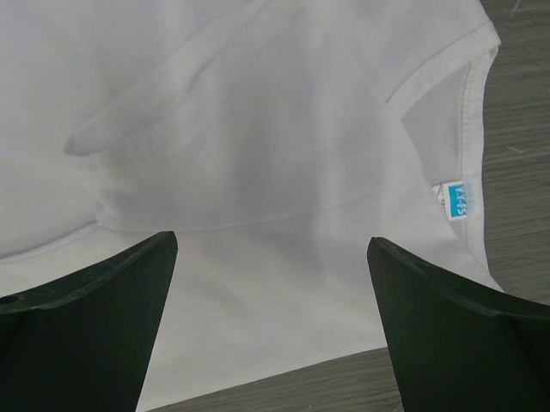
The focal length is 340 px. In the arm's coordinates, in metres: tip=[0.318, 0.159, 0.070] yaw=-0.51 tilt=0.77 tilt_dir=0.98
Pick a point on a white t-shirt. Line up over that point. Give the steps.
White t-shirt: pixel (281, 132)
Spot straight below the gripper: (264, 225)
Gap right in the image: about 0.010 m
Gap up in the image: about 0.055 m
Image right, in the arm's axes = (cos(yaw), sin(yaw)) = (cos(-0.51), sin(-0.51)) = (0.873, -0.488)
Image up, in the arm's axes = (-sin(yaw), cos(yaw)) = (0.488, 0.873)
Move = gap right * image right + gap up * image up = 0.010 * (0.873, -0.488) + 0.055 * (0.488, 0.873) = (0.036, 0.043) m
New position = tip + move = (0.318, 0.159) + (0.036, 0.043) = (0.354, 0.202) m
Distance to move = sqrt(0.036^2 + 0.043^2) = 0.056 m
Lined up before the move (within 0.02 m)? 0.056 >= 0.02, so no
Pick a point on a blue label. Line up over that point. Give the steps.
Blue label: pixel (457, 193)
Spot straight below the gripper: (264, 225)
Gap right in the image: about 0.124 m
Gap up in the image: about 0.019 m
Image right, in the arm's axes = (cos(yaw), sin(yaw)) = (cos(-0.51), sin(-0.51)) = (0.873, -0.488)
Image up, in the arm's axes = (-sin(yaw), cos(yaw)) = (0.488, 0.873)
Move = gap right * image right + gap up * image up = 0.124 * (0.873, -0.488) + 0.019 * (0.488, 0.873) = (0.118, -0.044) m
New position = tip + move = (0.318, 0.159) + (0.118, -0.044) = (0.436, 0.115) m
Distance to move = sqrt(0.118^2 + (-0.044)^2) = 0.126 m
Lined up before the move (within 0.02 m)? 0.126 >= 0.02, so no
